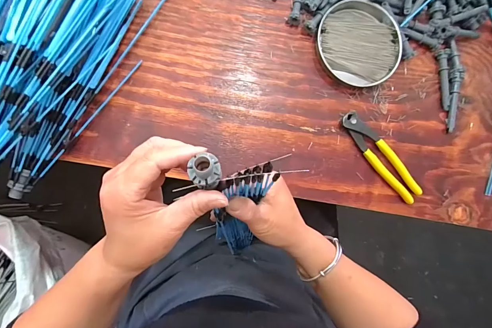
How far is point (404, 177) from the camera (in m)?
0.46
